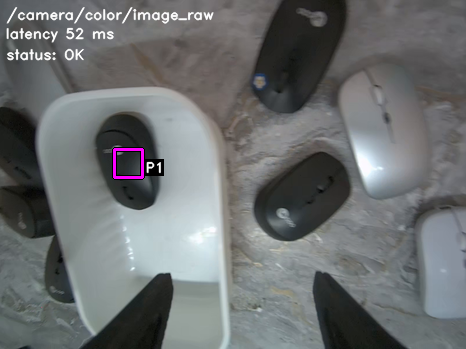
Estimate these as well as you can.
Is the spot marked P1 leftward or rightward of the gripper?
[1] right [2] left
2
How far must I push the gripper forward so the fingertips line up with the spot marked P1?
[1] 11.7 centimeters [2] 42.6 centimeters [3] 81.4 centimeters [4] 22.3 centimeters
1
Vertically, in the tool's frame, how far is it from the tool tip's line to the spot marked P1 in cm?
Up: 0.7 centimeters
